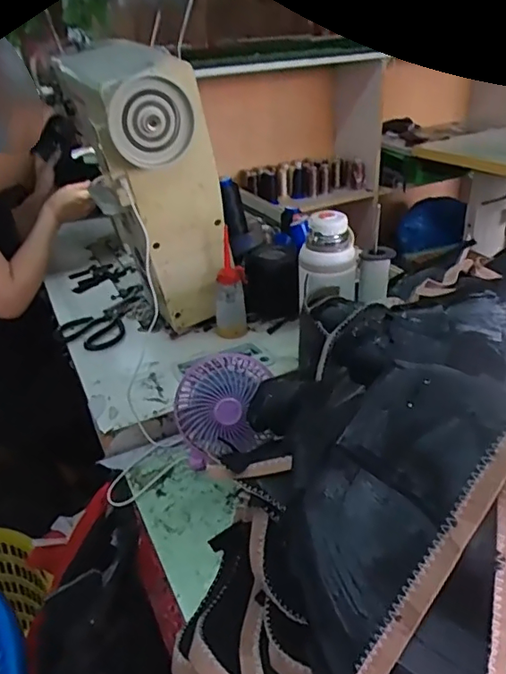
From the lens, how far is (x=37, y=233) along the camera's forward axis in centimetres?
112.1

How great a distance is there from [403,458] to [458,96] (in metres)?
2.53

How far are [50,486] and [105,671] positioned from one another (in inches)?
28.39

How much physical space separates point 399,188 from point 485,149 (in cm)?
35.3

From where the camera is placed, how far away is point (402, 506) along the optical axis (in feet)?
1.27

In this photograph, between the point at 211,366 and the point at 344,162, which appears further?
the point at 344,162

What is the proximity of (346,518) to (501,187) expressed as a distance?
2122 mm

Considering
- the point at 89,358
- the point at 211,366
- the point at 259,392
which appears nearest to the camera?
the point at 259,392

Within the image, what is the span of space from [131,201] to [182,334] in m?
0.25

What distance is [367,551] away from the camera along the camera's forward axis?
385 millimetres

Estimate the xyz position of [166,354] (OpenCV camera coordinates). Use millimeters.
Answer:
(-140, 28, 878)

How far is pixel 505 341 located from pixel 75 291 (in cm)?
86.8

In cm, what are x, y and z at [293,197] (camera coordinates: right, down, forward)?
(16.5, -56.8, 219.6)

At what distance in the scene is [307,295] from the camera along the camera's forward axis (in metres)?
0.76

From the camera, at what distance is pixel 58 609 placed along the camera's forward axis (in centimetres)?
63.9

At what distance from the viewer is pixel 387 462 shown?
402mm

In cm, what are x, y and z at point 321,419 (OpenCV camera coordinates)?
(6.6, 8.0, 52.5)

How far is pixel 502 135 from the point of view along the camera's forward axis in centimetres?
219.2

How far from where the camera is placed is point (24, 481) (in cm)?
120.4

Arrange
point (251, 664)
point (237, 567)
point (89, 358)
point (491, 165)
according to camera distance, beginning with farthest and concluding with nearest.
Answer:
point (491, 165) → point (89, 358) → point (237, 567) → point (251, 664)

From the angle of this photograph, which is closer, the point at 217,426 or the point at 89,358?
the point at 217,426

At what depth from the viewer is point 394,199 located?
232.6cm

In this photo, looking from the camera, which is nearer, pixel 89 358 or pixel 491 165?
pixel 89 358
